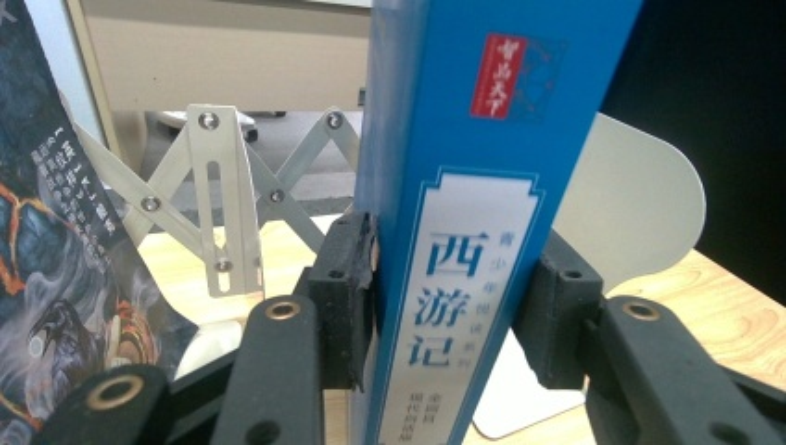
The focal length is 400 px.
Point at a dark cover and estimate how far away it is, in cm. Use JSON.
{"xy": [88, 317], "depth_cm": 17.1}
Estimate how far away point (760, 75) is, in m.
0.920
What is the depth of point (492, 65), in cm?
5.8
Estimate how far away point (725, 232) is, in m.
0.991
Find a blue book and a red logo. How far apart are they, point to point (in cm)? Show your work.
Blue book: pixel (492, 69), depth: about 5.9 cm
Red logo: pixel (507, 47), depth: about 5.7 cm
Offset across the image: about 0.3 cm
Depth offset = 5.9 - 5.7 = 0.2 cm
Total distance = sqrt(offset across the image^2 + depth offset^2) = sqrt(0.3^2 + 0.2^2) = 0.4 cm
